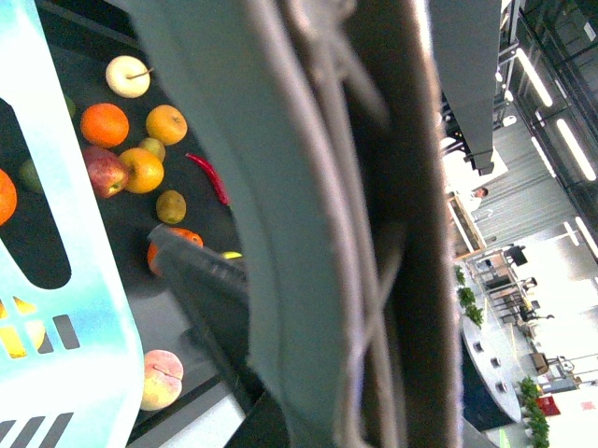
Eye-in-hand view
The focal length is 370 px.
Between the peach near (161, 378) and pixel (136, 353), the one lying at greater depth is the peach near (161, 378).
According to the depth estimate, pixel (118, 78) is 27.1 inches from the camera.
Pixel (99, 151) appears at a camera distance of 22.6 inches.
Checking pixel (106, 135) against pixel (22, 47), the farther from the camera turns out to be pixel (106, 135).
